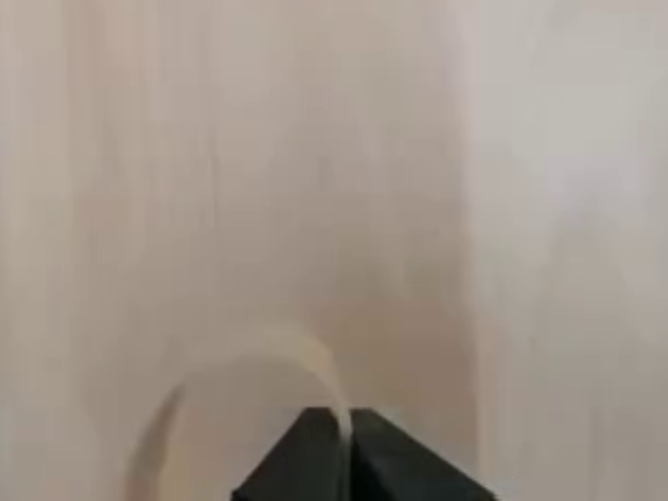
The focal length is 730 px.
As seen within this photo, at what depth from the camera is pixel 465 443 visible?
12.7 centimetres

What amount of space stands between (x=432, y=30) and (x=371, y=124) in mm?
18

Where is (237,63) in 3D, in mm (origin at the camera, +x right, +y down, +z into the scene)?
(-17, -33, 131)

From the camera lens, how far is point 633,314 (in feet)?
0.41

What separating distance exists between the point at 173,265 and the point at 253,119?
3.0 cm

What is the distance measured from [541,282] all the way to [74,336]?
0.281 ft

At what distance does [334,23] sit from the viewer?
130mm

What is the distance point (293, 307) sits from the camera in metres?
0.13

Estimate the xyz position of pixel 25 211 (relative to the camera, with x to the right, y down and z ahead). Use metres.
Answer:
(-0.059, -0.008, 0.135)

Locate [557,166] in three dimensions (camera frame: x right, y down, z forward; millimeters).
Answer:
(37, -14, 126)

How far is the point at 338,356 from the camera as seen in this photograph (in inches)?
5.08

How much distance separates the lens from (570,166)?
126mm

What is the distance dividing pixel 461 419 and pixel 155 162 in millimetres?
72

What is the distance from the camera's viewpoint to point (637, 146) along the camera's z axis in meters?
0.12

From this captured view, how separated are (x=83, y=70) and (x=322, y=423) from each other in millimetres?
81

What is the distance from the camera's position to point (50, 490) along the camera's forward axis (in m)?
0.13

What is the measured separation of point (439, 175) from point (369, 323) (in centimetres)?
2.8

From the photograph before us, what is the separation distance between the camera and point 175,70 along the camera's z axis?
5.21 inches
